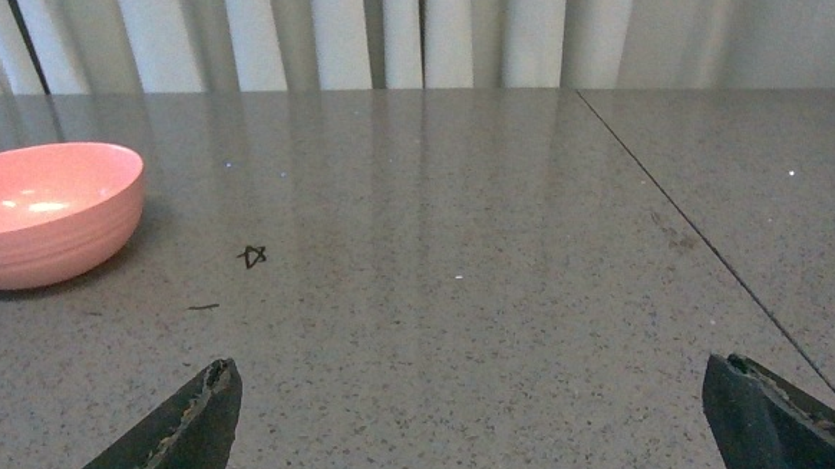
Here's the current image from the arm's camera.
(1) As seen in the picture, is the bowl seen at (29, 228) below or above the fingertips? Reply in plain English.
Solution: The bowl seen at (29, 228) appears above the fingertips in the picture.
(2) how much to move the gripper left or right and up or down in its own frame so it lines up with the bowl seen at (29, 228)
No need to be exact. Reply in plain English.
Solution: Aligning the claw with the bowl seen at (29, 228) in the gripper's own frame takes 21 cm left and 7 cm down.
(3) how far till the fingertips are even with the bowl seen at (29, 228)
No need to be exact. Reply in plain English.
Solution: The axial distance from the jaws to the bowl seen at (29, 228) is 18 cm.
